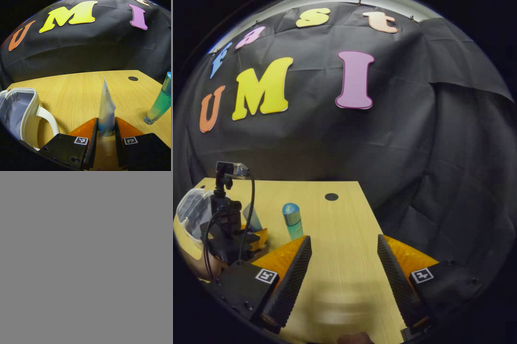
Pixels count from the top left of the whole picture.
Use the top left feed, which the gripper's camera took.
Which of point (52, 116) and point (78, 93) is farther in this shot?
point (78, 93)

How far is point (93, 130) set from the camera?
0.090m

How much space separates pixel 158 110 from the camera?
78mm

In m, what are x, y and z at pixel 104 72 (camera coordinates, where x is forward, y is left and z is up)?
(0.413, -0.108, 0.088)

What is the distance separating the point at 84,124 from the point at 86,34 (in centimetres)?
42.1

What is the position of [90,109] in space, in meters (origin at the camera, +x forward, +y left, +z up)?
(0.189, -0.011, -0.070)

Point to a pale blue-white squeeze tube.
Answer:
(106, 111)

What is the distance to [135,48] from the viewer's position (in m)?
0.329

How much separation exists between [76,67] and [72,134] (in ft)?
1.282

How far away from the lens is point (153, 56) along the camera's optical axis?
0.314 meters

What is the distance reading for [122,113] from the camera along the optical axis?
6.16 inches

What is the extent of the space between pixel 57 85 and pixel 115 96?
0.864 ft

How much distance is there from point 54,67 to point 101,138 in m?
0.440

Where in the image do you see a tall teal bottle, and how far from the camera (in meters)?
(164, 98), 0.064 meters

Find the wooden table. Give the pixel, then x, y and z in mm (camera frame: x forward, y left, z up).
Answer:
[75,92], at (269, 38, -28)

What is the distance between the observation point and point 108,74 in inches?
14.60

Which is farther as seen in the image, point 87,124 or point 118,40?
point 118,40

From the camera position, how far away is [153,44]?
0.262 metres

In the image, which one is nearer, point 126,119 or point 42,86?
point 126,119

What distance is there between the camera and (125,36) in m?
0.295

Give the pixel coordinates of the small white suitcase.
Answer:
(25, 111)
